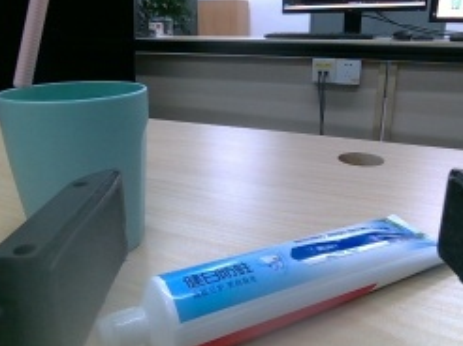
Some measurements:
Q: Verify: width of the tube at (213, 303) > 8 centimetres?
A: no
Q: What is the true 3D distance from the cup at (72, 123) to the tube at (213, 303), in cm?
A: 11.8 centimetres
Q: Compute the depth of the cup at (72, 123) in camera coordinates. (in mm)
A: 210 millimetres
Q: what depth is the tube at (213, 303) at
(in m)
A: 0.167 metres
